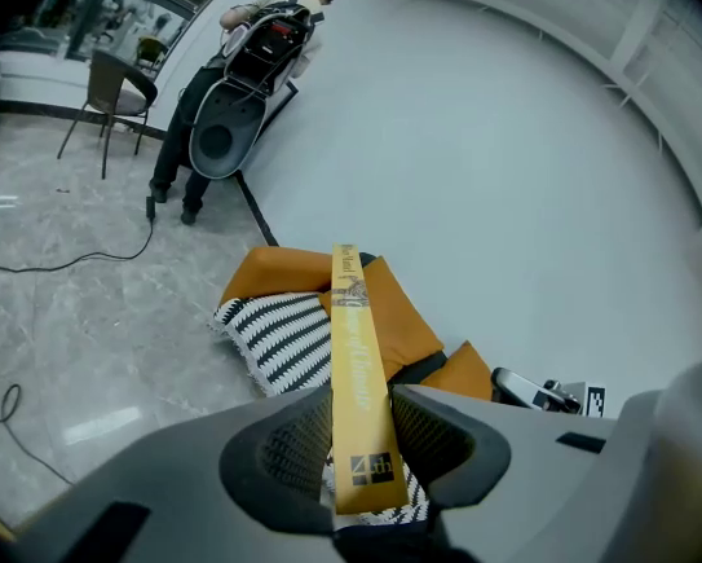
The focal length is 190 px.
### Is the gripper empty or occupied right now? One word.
Occupied

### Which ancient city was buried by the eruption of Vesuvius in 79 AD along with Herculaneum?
Pompeii

### How long would a straight line from the spot at pixel (294, 300) to the spot at pixel (194, 280) be (inches)?
22.0

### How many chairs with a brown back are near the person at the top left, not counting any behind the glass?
There is one chair.

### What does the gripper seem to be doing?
It seems to be picking up or moving a yellow book held by its spine end.

